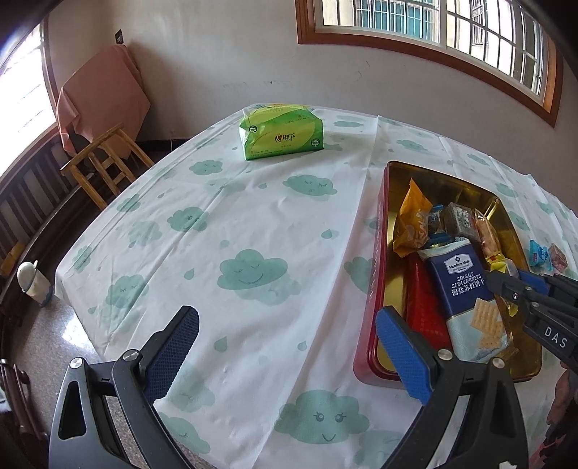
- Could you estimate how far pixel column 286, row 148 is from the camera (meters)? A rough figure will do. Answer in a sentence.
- Along the camera's viewing axis, pixel column 286, row 148 is 0.34 meters out.
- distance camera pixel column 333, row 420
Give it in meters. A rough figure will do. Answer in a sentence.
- Pixel column 333, row 420 appears at a camera distance of 0.12 meters.
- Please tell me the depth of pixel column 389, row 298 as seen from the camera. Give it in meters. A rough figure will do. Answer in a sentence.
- The estimated depth of pixel column 389, row 298 from the camera is 0.18 meters.
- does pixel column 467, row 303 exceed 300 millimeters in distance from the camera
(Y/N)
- N.
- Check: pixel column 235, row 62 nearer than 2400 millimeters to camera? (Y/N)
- Y.
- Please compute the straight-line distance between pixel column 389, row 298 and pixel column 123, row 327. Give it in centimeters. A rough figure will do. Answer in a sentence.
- The Euclidean distance from pixel column 389, row 298 to pixel column 123, row 327 measures 26 centimeters.
